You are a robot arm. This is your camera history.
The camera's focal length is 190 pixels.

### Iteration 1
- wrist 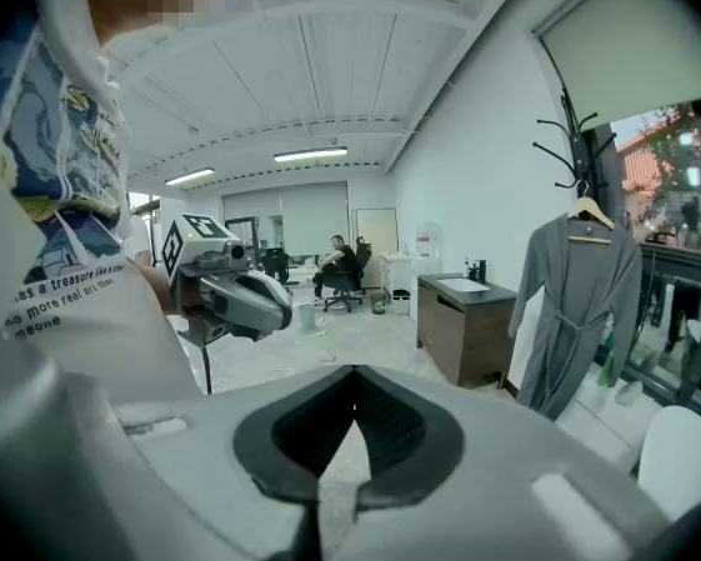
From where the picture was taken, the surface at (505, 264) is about 1.11 m away.
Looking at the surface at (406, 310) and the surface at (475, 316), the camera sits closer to the surface at (475, 316).
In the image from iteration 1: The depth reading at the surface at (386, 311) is 2.69 m.

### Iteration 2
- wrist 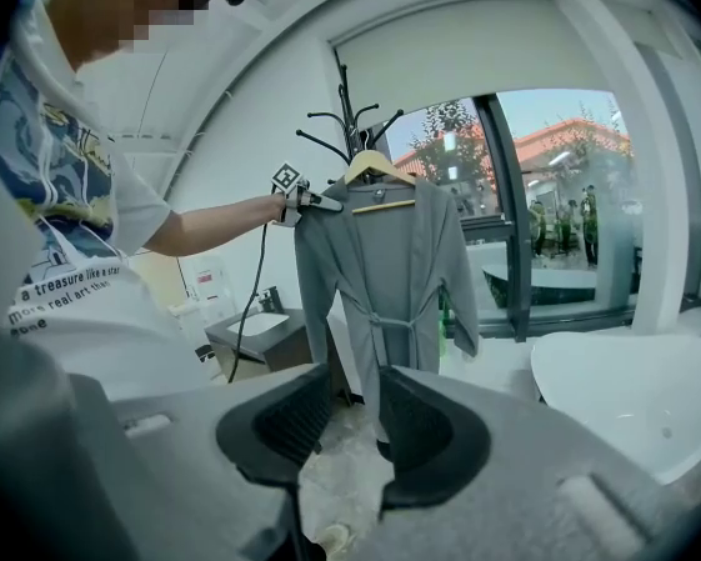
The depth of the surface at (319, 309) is 0.53 m.
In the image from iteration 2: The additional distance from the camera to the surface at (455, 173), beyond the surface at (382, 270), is 0.33 m.
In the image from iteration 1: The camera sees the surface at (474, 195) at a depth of 1.36 m.
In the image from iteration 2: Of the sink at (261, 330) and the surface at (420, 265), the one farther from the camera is the sink at (261, 330).
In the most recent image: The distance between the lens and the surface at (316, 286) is 0.52 m.
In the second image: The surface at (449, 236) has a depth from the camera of 0.45 m.
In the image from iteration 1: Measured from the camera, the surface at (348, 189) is 3.82 m away.
